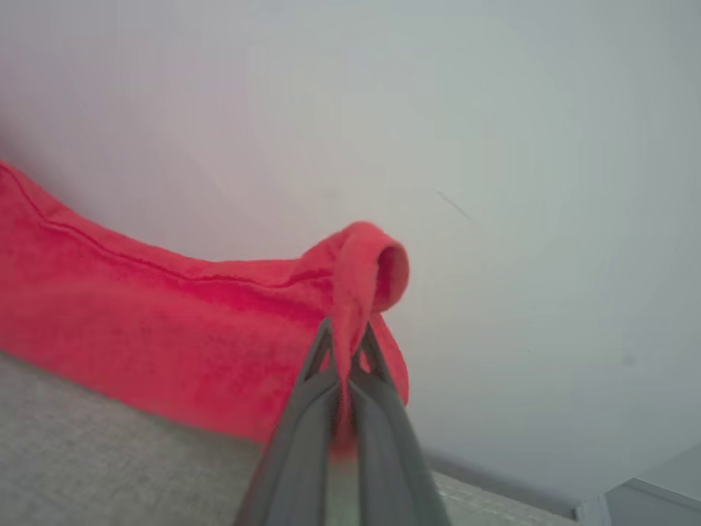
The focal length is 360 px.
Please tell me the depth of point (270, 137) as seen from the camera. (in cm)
20.0 centimetres
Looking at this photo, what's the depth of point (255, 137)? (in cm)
20.1 centimetres
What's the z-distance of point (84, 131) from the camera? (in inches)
8.7 inches
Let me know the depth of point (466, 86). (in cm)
17.0 centimetres
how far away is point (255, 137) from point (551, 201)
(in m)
0.166 metres
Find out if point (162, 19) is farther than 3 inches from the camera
Yes
